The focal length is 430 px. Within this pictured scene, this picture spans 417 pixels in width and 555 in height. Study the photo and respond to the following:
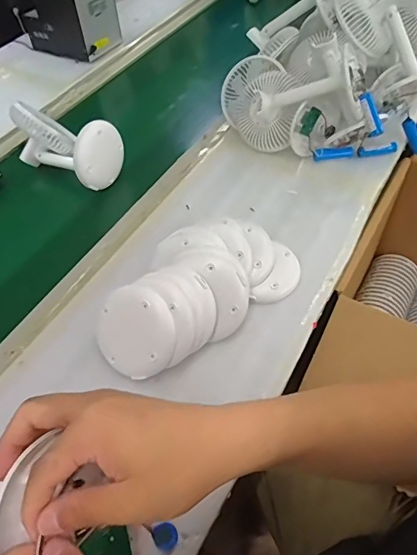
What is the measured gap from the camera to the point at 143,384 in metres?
0.522

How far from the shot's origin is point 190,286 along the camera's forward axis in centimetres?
51.6

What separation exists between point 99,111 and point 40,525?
0.980 metres

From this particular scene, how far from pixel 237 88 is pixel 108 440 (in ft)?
2.421

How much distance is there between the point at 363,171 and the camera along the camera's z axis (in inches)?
29.48

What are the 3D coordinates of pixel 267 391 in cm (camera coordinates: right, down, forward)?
(7.3, 14.2, 54.0)

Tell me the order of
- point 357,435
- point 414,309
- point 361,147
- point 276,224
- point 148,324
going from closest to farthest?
1. point 357,435
2. point 148,324
3. point 276,224
4. point 361,147
5. point 414,309

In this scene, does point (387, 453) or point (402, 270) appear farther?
point (402, 270)

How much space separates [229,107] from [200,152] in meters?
0.116

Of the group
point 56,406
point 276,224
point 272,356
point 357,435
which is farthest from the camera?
point 276,224

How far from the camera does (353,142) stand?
0.763 m

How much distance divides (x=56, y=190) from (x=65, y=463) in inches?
26.54

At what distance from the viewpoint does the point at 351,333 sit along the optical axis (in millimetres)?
602

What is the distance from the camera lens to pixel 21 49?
1.081m

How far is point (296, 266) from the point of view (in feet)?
2.033

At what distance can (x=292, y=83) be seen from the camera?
744 millimetres

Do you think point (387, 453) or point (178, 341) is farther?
point (178, 341)

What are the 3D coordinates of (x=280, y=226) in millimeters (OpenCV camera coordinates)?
(111, -78, 668)

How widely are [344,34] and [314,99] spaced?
15.2 cm

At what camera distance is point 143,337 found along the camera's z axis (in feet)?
1.640

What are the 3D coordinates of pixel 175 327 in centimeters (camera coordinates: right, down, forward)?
(-3.8, 5.8, 49.6)

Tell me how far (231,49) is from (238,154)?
0.648 meters
